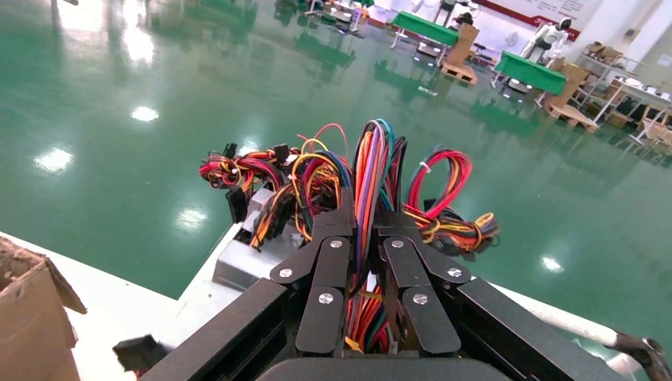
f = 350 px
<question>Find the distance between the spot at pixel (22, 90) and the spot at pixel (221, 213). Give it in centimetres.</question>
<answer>It's about 152.8 centimetres.</answer>
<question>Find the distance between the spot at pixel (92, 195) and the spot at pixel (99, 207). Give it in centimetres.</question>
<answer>It's about 9.3 centimetres.</answer>
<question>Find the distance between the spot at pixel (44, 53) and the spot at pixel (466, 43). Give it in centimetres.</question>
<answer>It's about 549.5 centimetres.</answer>
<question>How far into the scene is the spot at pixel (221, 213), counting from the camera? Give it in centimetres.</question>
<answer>I'd say 177.7 centimetres.</answer>
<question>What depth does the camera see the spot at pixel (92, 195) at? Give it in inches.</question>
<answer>Somewhere near 63.6 inches.</answer>
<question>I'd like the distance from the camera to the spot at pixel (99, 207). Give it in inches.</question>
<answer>Depth: 62.0 inches.</answer>
